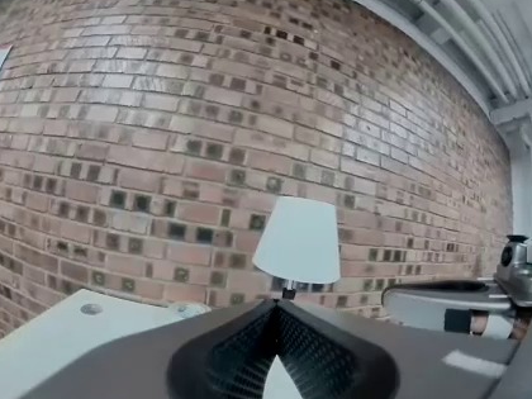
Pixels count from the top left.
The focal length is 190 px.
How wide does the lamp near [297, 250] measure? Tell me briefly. Close to 177 mm.
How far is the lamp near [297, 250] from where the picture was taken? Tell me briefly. 371 mm, roughly.
